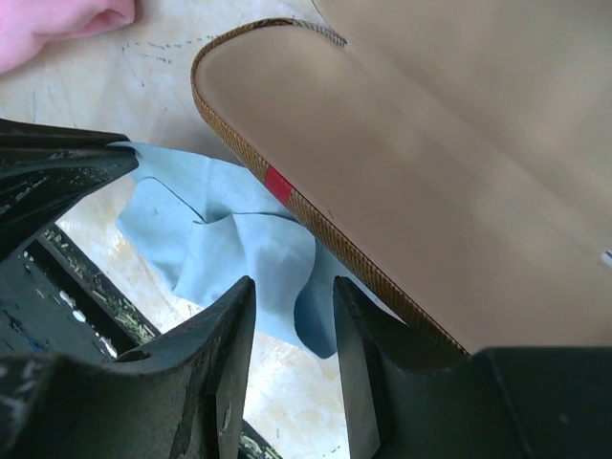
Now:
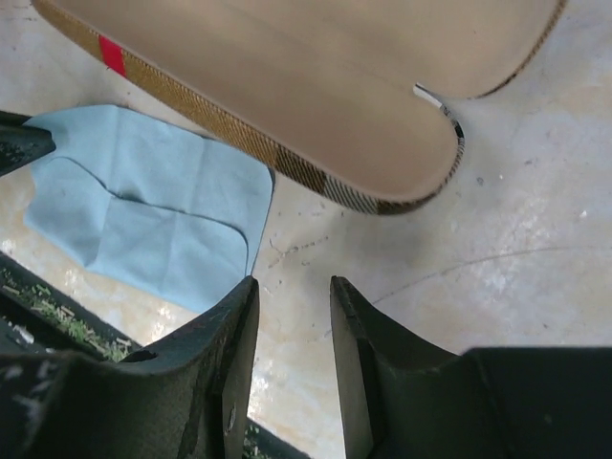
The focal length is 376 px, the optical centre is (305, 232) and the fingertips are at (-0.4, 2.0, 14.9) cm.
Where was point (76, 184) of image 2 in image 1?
[169, 208]
